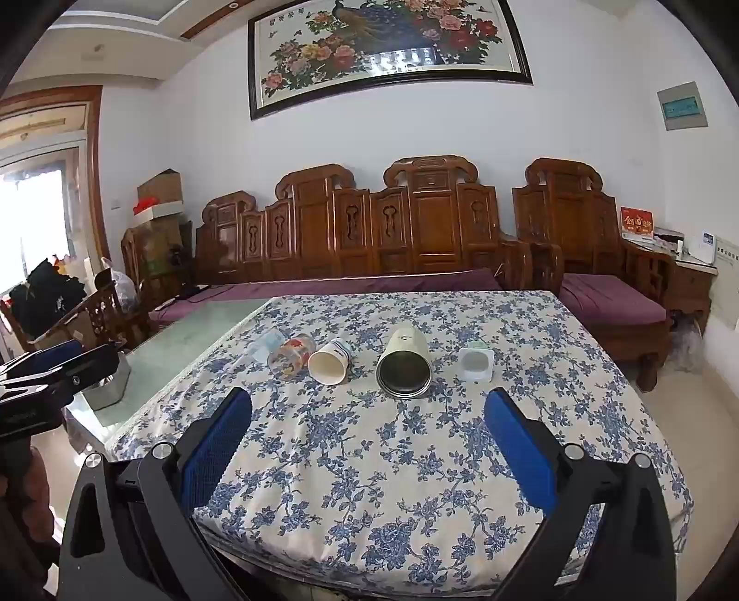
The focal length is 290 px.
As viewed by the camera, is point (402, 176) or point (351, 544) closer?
point (351, 544)

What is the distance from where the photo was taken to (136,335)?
4.872 ft

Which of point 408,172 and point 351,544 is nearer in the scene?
point 351,544

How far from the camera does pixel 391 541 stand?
0.229 meters

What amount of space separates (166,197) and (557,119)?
2.783 m

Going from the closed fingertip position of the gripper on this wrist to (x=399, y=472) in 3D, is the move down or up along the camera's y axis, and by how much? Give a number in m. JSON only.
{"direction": "down", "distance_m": 0.167}

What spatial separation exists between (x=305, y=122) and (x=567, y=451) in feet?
6.313

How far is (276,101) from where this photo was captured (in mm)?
1426

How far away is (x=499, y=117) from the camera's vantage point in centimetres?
120.2

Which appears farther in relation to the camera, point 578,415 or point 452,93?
point 452,93

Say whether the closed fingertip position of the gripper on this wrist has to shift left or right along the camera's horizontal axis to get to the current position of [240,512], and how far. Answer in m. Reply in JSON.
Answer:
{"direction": "left", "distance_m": 0.160}

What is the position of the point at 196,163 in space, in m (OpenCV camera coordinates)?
(-1.359, -1.175, 1.738)

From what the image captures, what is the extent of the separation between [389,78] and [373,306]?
1.409 m

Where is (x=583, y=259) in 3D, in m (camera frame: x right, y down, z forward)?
(1.192, -0.288, 1.222)

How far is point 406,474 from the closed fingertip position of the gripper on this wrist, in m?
0.255

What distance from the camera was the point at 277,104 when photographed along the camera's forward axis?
1436 millimetres

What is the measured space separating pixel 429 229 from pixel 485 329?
0.962m

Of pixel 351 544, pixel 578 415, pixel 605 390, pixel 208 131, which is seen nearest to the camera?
pixel 351 544

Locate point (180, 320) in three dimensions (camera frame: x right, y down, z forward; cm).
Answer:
(-74.7, 3.3, 95.7)

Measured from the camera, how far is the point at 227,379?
55.2 cm

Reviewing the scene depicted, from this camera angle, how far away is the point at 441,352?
0.572 meters

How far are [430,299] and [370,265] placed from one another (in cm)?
78.1

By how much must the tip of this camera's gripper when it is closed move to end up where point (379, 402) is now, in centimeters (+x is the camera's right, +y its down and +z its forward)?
(1.9, 11.4, 32.5)

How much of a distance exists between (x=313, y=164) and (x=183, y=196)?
1.246m

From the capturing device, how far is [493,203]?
4.412ft

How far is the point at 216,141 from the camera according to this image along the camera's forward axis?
163.6 cm

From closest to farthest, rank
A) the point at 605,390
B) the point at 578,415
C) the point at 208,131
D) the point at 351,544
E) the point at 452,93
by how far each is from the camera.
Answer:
the point at 351,544 → the point at 578,415 → the point at 605,390 → the point at 452,93 → the point at 208,131
